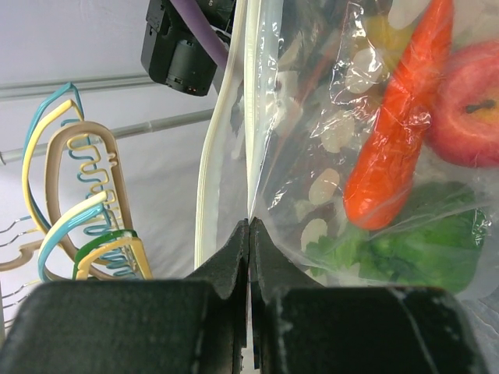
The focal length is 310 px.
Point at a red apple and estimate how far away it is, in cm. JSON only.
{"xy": [463, 132], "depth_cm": 18.6}
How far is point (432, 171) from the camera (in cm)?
20.5
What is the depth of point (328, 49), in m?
0.194
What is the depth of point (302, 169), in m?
0.213
